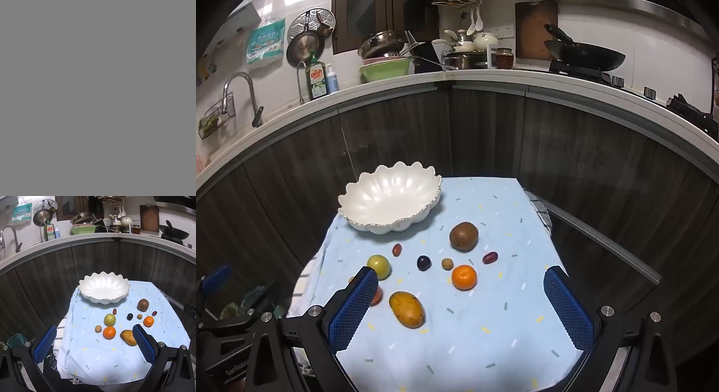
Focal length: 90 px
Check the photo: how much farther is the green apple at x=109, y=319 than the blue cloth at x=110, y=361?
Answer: approximately 107 millimetres
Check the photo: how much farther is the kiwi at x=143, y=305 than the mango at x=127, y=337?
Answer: approximately 109 millimetres
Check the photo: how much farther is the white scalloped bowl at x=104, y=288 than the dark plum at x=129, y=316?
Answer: approximately 203 millimetres
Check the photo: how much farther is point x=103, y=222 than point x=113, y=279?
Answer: approximately 394 millimetres
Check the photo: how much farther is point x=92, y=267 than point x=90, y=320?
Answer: approximately 356 millimetres
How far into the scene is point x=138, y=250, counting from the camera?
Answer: approximately 623 millimetres
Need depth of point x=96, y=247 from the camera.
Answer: approximately 659 millimetres
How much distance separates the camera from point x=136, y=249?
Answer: approximately 628 millimetres
